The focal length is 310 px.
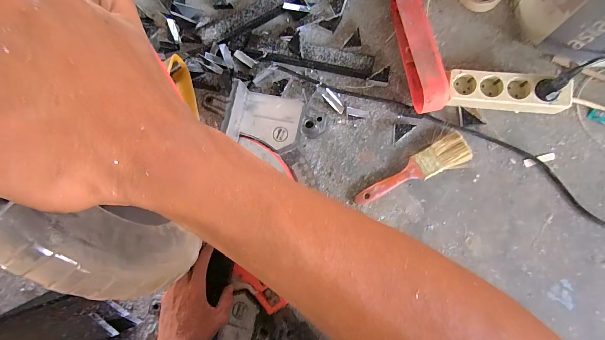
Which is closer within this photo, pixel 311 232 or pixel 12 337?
pixel 311 232

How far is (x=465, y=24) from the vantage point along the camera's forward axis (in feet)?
1.937

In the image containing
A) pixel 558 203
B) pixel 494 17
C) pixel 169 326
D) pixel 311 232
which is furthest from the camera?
pixel 494 17

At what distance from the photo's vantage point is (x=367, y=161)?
585mm

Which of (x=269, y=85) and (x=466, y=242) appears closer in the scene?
(x=466, y=242)

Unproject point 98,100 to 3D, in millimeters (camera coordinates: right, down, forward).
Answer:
(-78, -27, 118)

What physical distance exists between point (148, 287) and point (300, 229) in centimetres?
19.3

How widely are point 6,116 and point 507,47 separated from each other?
710mm

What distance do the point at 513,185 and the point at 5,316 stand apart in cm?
99.8

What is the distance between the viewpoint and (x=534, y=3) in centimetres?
52.8

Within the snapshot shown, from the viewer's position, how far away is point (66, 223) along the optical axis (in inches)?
7.99

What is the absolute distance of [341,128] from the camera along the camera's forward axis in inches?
23.53

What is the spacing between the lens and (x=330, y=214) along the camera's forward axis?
0.457 feet

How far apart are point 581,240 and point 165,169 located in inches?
26.51

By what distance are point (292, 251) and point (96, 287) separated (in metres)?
0.172

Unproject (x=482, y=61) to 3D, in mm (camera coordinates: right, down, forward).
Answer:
(340, -205, 577)

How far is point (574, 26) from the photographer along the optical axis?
1.588 ft

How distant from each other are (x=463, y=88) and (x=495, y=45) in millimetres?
114

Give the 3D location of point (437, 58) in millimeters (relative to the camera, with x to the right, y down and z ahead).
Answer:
(231, -191, 526)

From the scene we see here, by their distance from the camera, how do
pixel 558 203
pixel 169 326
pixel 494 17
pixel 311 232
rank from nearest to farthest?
1. pixel 311 232
2. pixel 169 326
3. pixel 558 203
4. pixel 494 17

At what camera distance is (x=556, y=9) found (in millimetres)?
493

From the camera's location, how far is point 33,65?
106 mm

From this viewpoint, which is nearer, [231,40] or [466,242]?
[466,242]
